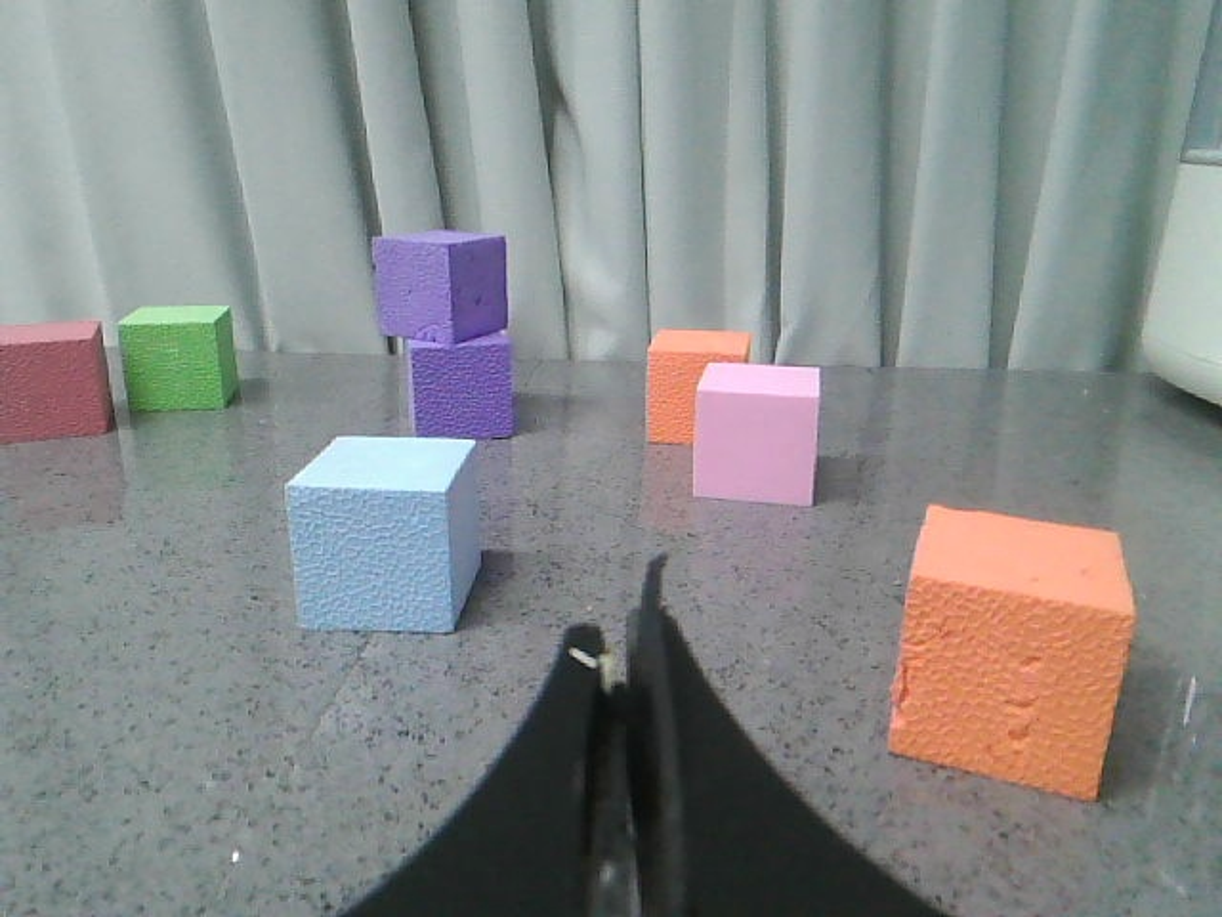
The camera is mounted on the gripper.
Prompt: The block at <1020, 616> length?
Response: ~7.8 cm.

Prompt: The orange cube at <680, 354> and the block at <1020, 616>: which of them is farther from the lens?
Response: The orange cube.

